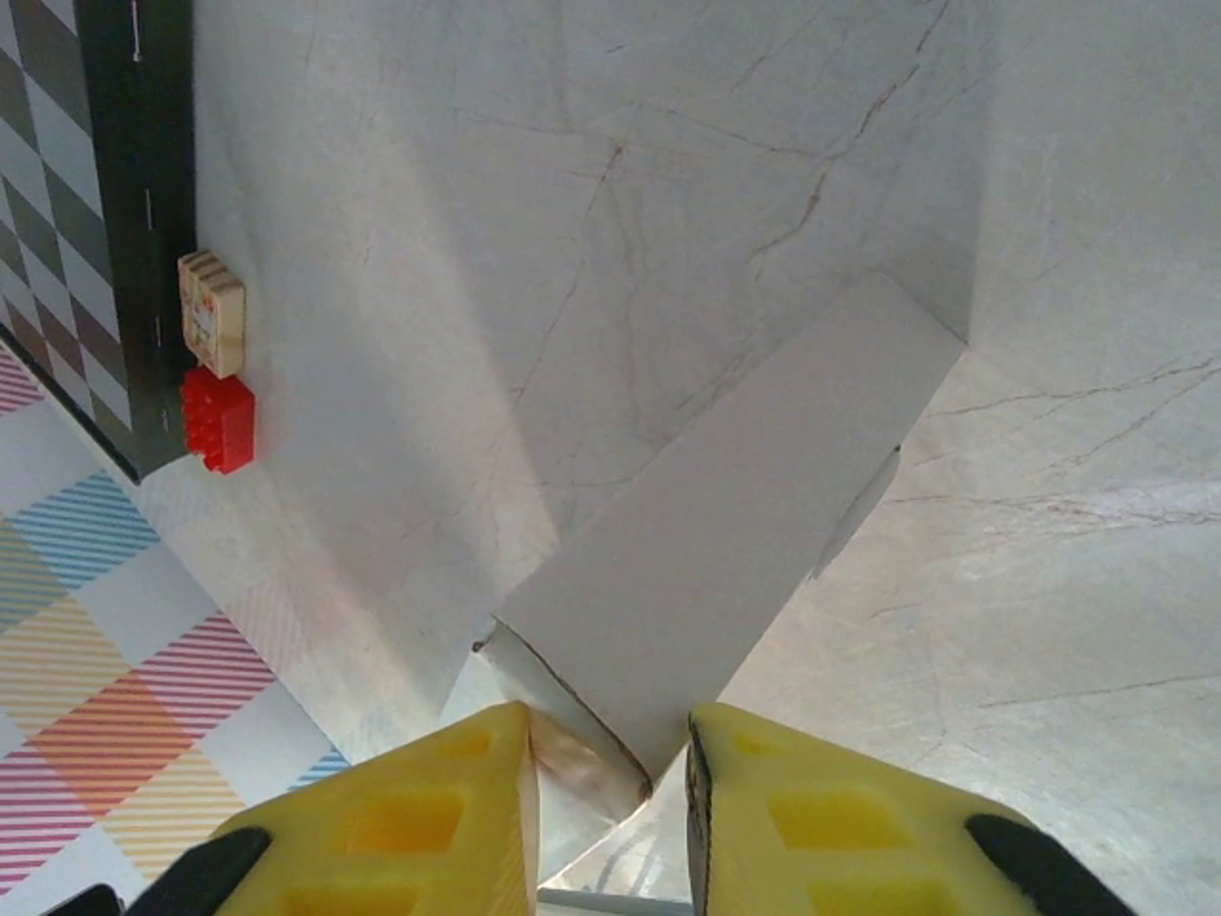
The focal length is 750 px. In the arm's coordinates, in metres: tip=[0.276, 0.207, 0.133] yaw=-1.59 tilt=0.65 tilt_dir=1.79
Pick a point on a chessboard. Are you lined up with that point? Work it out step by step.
Chessboard: at (96, 195)
Spot straight below the gripper: (613, 743)
Offset right in the picture ≈ -0.310 m
Offset up in the picture ≈ 0.004 m
Picture right, in the arm's axes = (cos(yaw), sin(yaw)) = (cos(-1.59), sin(-1.59)) = (-0.019, -1.000)
Picture up, in the arm's axes = (-sin(yaw), cos(yaw)) = (1.000, -0.019)
Move = offset right × picture right + offset up × picture up = -0.310 × (-0.019, -1.000) + 0.004 × (1.000, -0.019) = (0.010, 0.310) m
Target = tip + move = (0.276, 0.207) + (0.010, 0.310) = (0.286, 0.517) m
Distance to move = √(0.010² + 0.310²) = 0.310 m
Lined up (within 0.02 m)? 0.310 ≥ 0.02, so no
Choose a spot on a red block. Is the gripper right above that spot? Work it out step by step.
Red block: at (218, 405)
Spot straight below the gripper: (613, 743)
Offset right in the picture ≈ -0.332 m
Offset up in the picture ≈ -0.112 m, ignoring height (the point only appears above the landing spot because of the viewpoint)
Picture right, in the arm's axes = (cos(yaw), sin(yaw)) = (cos(-1.59), sin(-1.59)) = (-0.019, -1.000)
Picture up, in the arm's axes = (-sin(yaw), cos(yaw)) = (1.000, -0.019)
Move = offset right × picture right + offset up × picture up = -0.332 × (-0.019, -1.000) + (-0.112) × (1.000, -0.019) = (-0.106, 0.334) m
Target = tip + move = (0.276, 0.207) + (-0.106, 0.334) = (0.170, 0.541) m
Distance to move = √((-0.106)² + 0.334²) = 0.350 m
Lined up (within 0.02 m)? 0.350 ≥ 0.02, so no
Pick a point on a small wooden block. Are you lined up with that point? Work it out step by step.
Small wooden block: at (210, 287)
Spot straight below the gripper: (613, 743)
Offset right in the picture ≈ -0.304 m
Offset up in the picture ≈ -0.042 m, ignoring height (the point only appears above the landing spot because of the viewpoint)
Picture right, in the arm's axes = (cos(yaw), sin(yaw)) = (cos(-1.59), sin(-1.59)) = (-0.019, -1.000)
Picture up, in the arm's axes = (-sin(yaw), cos(yaw)) = (1.000, -0.019)
Move = offset right × picture right + offset up × picture up = -0.304 × (-0.019, -1.000) + (-0.042) × (1.000, -0.019) = (-0.036, 0.305) m
Target = tip + move = (0.276, 0.207) + (-0.036, 0.305) = (0.240, 0.512) m
Distance to move = √((-0.036)² + 0.305²) = 0.307 m
Lined up (within 0.02 m)? 0.307 ≥ 0.02, so no
